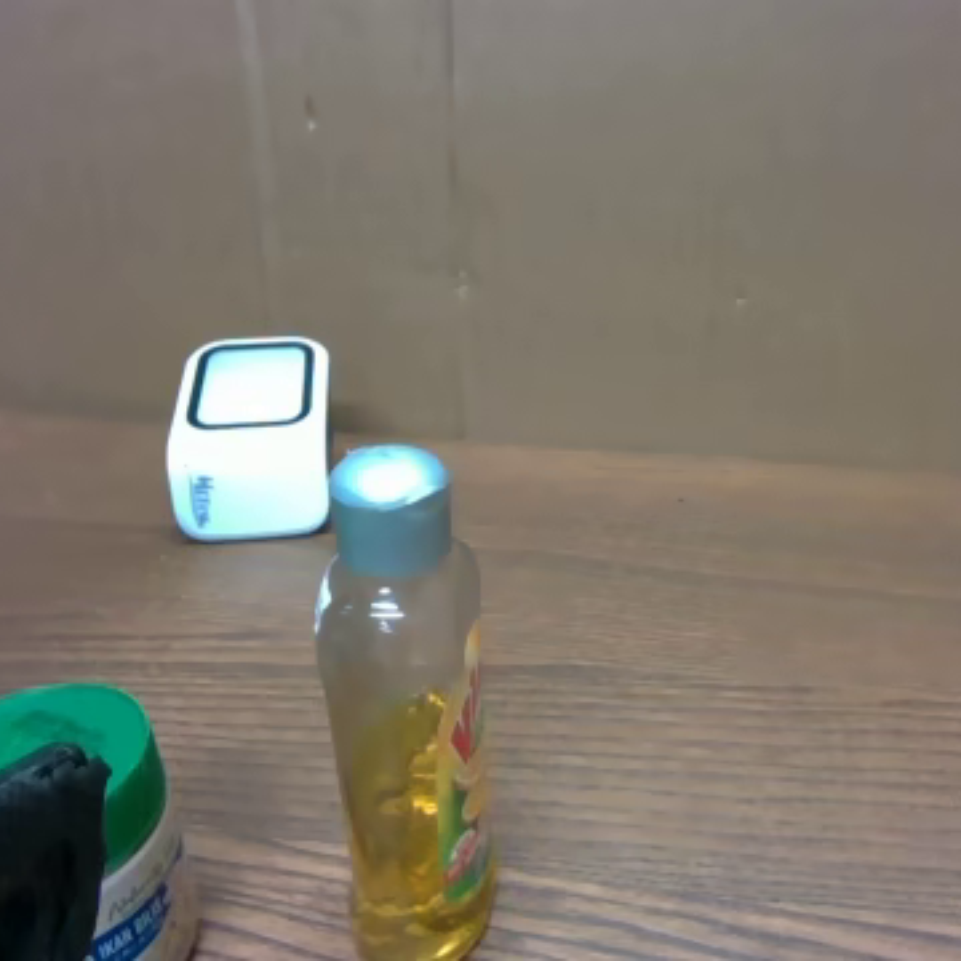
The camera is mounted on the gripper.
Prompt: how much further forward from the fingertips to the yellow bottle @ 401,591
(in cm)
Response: 12.0cm

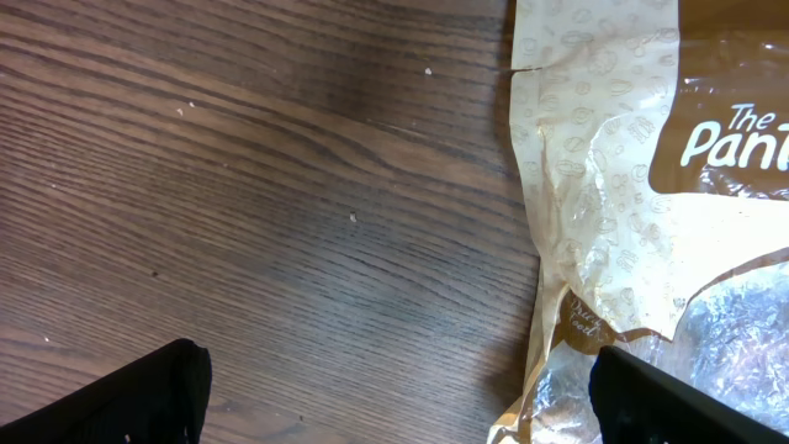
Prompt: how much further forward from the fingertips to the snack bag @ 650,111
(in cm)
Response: 4.4cm

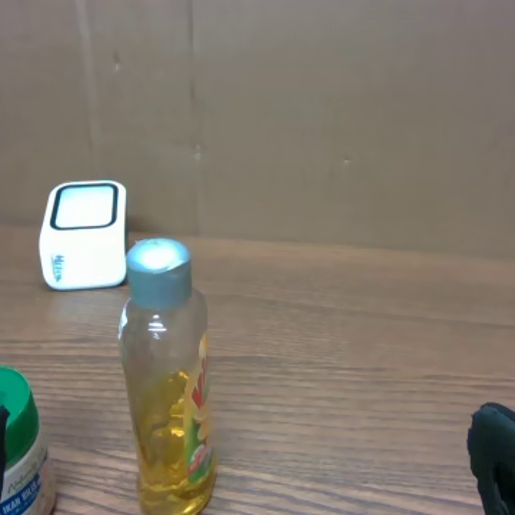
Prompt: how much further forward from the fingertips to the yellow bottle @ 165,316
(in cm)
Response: 12.0cm

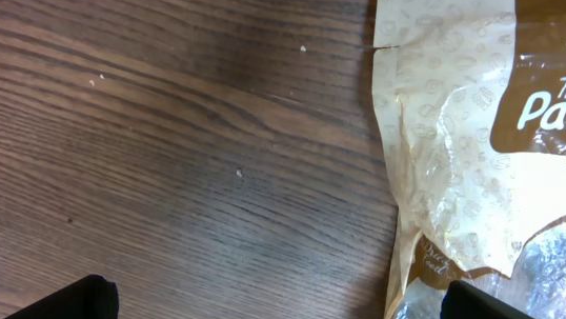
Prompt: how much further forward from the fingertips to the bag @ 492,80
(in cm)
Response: 4.4cm

